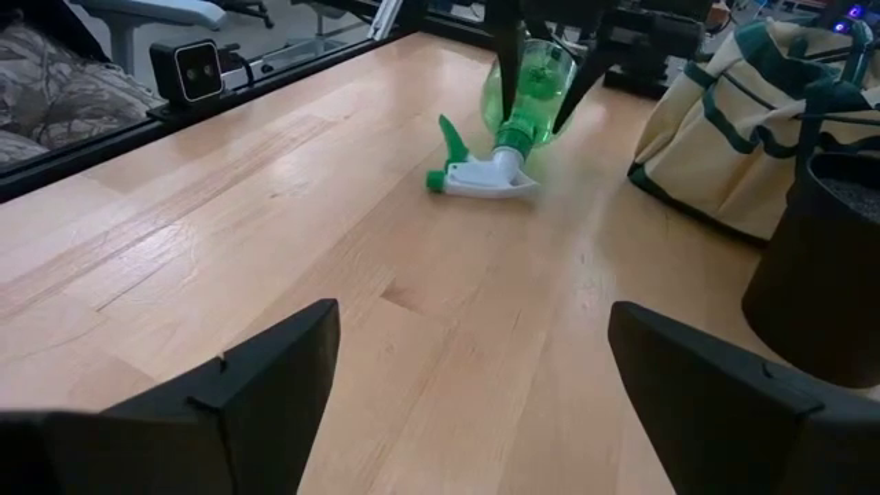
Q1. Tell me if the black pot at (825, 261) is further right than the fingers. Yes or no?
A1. yes

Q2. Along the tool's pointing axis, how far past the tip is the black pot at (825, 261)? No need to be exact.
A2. 11 cm

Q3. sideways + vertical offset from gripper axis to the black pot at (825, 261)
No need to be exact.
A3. 19 cm right / 3 cm down

